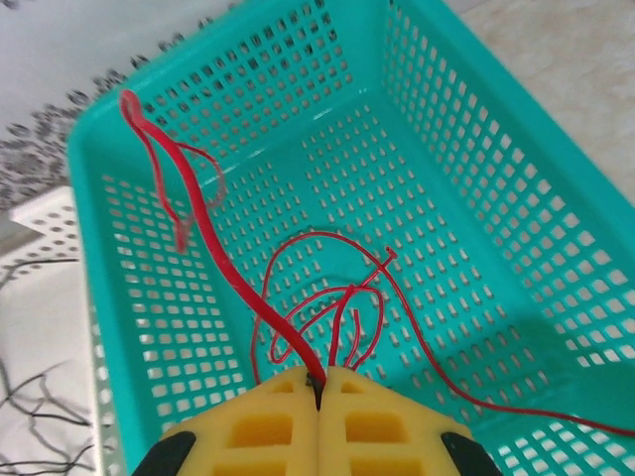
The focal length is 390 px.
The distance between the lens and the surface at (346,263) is 29.7 centimeters.
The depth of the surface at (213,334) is 28.3 centimeters.
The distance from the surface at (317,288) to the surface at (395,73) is 17.2 centimeters.
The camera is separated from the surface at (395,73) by 29.3 centimeters.
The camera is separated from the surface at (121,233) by 26.2 centimeters.
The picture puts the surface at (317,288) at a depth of 29.9 centimeters.
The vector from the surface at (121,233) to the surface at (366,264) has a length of 17.3 centimeters.
